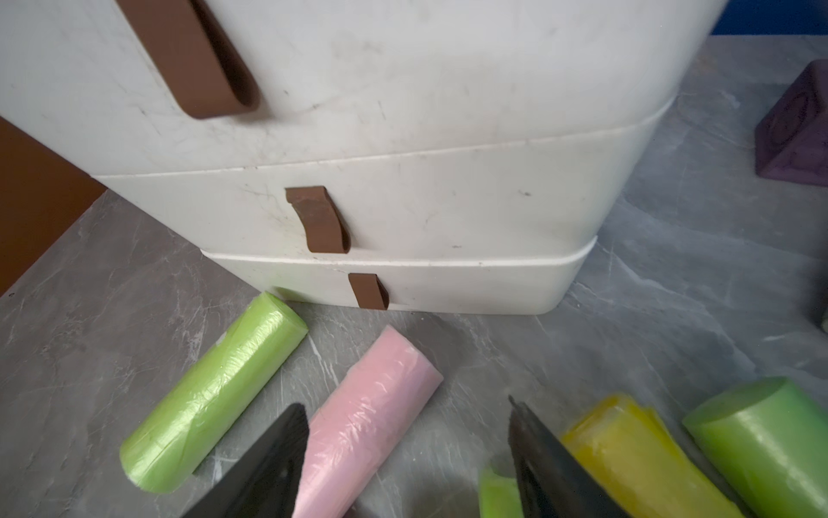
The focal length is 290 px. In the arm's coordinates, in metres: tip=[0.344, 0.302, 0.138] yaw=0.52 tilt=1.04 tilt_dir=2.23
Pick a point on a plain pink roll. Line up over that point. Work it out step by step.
Plain pink roll: at (360, 423)
Going straight down, the gripper lands at: (446, 434)
Error right in the image ≈ -0.044 m
Error up in the image ≈ 0.003 m
Image right, in the arm's axes = (cos(yaw), sin(yaw)) = (cos(0.52), sin(0.52)) = (0.868, 0.497)
Image up, in the arm's axes = (-sin(yaw), cos(yaw)) = (-0.497, 0.868)
Move = error right · image right + error up · image up = -0.044 · (0.868, 0.497) + 0.003 · (-0.497, 0.868) = (-0.040, -0.019) m
Goal = tip + move = (0.344, 0.302) + (-0.040, -0.019) = (0.304, 0.283) m
Distance to move = √((-0.040)² + (-0.019)²) = 0.044 m
Lined up before the move (within 0.02 m)? 0.044 ≥ 0.02, so no
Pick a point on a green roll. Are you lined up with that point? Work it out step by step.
Green roll: at (177, 436)
Going straight down, the gripper lands at: (446, 434)
Error right in the image ≈ -0.174 m
Error up in the image ≈ -0.003 m
Image right, in the arm's axes = (cos(yaw), sin(yaw)) = (cos(0.52), sin(0.52)) = (0.868, 0.497)
Image up, in the arm's axes = (-sin(yaw), cos(yaw)) = (-0.497, 0.868)
Move = error right · image right + error up · image up = -0.174 · (0.868, 0.497) + (-0.003) · (-0.497, 0.868) = (-0.150, -0.089) m
Goal = tip + move = (0.344, 0.302) + (-0.150, -0.089) = (0.194, 0.213) m
Distance to move = √((-0.150)² + (-0.089)²) = 0.174 m
Lined up (within 0.02 m)? 0.174 ≥ 0.02, so no
